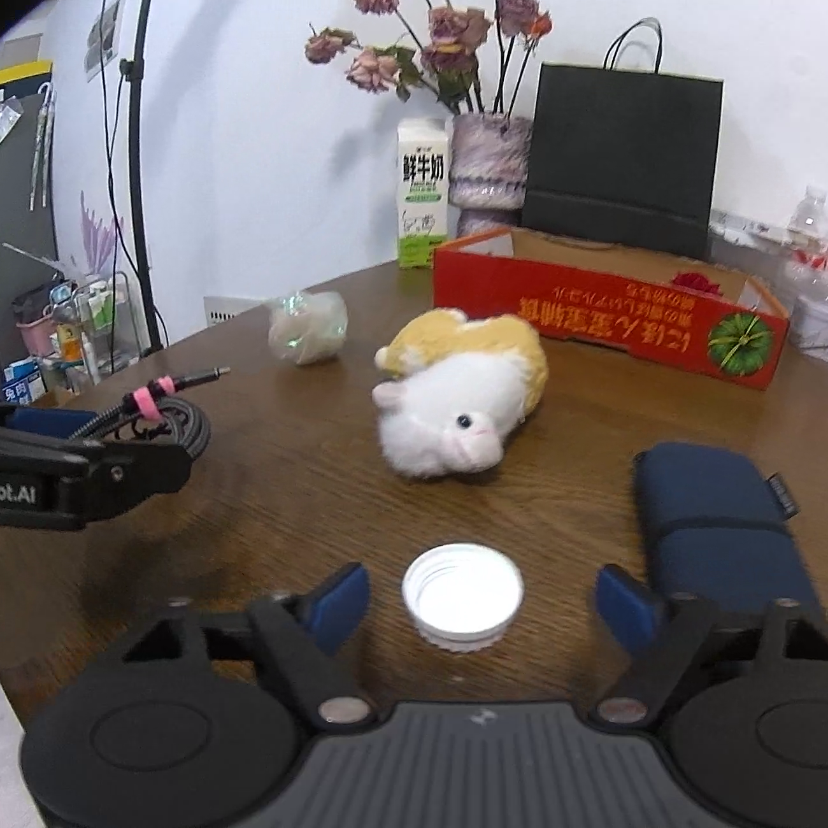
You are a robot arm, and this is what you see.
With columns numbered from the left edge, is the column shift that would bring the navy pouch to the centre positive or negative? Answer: negative
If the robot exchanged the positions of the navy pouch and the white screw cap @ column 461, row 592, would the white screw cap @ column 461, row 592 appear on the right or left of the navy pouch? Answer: right
